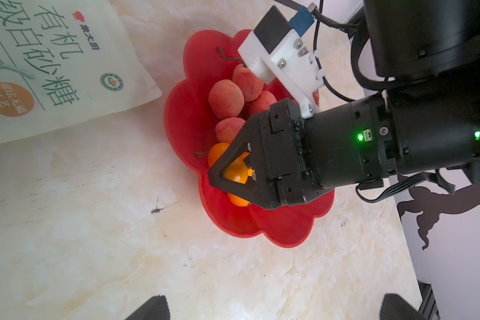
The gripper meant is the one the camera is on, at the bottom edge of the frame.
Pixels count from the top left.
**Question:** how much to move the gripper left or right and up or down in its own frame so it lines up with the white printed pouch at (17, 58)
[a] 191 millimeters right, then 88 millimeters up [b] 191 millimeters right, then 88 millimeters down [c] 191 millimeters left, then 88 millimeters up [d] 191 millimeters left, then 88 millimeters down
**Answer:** c

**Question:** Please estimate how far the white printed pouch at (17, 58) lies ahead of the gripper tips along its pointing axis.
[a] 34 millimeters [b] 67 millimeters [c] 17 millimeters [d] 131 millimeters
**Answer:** d

